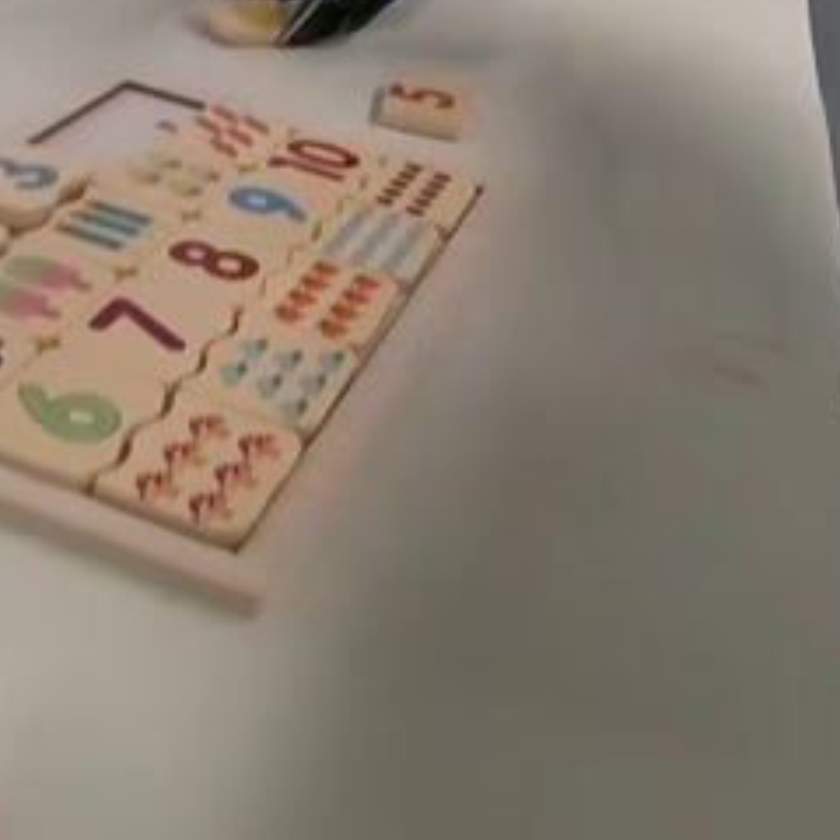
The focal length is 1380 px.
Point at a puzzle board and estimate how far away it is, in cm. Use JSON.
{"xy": [145, 292], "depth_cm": 30.0}
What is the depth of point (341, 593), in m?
0.228
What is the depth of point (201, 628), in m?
0.216
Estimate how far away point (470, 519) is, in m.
0.252
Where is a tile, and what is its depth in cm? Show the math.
Location: (208, 467)
Opposite edges: (133, 438), (272, 496)
Size in the image = sqrt((272 - 133)**2 + (496 - 438)**2) = 151 px
True size ~ 2.8 cm
Depth = focal length * true size / size in the image = 1380 * 2.8 / 151 = 25.6 cm
